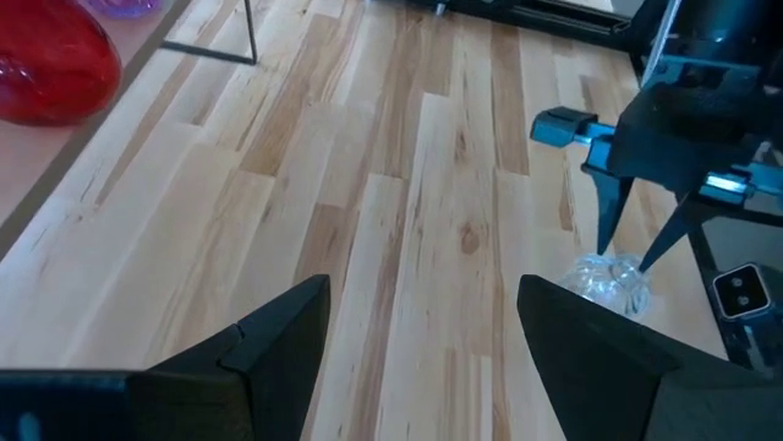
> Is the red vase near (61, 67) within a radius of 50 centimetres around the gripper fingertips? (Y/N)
Y
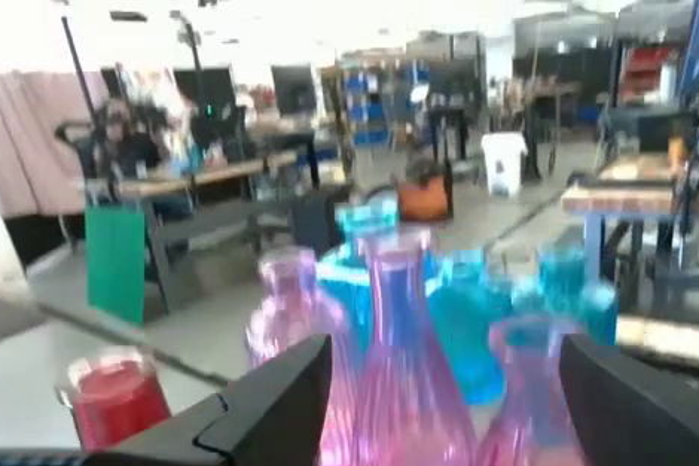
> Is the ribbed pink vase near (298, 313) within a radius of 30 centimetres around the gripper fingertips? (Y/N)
Y
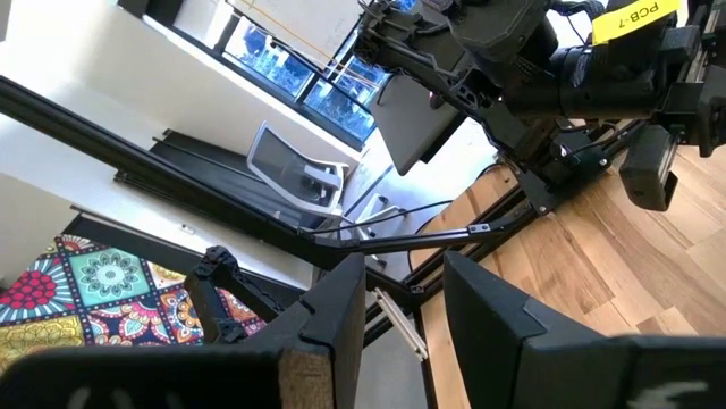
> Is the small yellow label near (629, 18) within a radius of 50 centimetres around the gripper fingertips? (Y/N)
Y
